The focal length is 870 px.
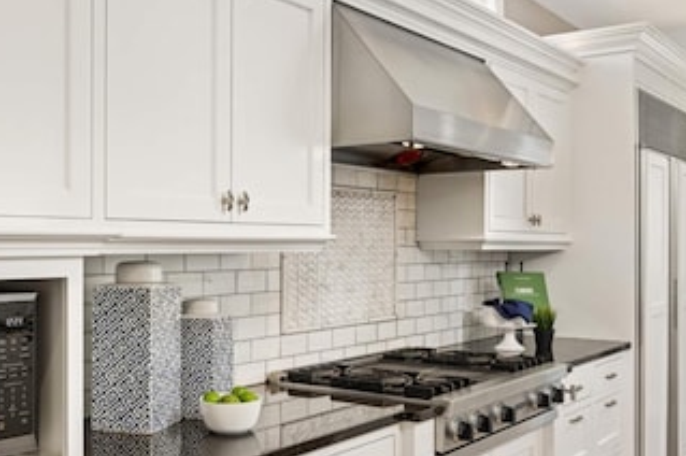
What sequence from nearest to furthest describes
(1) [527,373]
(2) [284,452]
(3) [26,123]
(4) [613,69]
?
(3) [26,123]
(2) [284,452]
(1) [527,373]
(4) [613,69]

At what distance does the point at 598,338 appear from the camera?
14.9 feet

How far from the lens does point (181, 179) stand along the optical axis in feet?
7.28

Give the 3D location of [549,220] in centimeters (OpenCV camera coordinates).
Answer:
(103, -4, 441)

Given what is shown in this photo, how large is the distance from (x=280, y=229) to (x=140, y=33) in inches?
28.7

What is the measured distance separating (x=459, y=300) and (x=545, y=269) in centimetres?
65

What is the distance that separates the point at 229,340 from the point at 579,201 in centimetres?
263

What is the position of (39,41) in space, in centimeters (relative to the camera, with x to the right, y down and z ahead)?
(-64, -39, 182)

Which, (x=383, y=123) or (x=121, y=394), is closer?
(x=121, y=394)

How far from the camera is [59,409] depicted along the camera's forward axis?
1.83 meters

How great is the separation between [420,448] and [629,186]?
236 cm

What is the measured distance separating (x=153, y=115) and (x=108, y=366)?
69 centimetres

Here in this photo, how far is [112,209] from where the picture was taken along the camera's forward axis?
200cm

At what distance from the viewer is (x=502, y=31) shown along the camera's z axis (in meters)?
3.74

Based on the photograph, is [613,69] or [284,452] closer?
[284,452]

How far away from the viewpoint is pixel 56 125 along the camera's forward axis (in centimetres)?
186

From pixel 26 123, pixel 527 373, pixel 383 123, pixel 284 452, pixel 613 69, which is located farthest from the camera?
pixel 613 69

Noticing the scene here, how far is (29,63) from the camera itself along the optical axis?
1.80 meters

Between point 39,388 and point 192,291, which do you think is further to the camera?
point 192,291

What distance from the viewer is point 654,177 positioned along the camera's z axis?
472 cm

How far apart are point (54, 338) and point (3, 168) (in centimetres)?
38

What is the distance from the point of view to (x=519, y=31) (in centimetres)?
385

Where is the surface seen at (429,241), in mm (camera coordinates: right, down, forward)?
(384, 64, 3929)
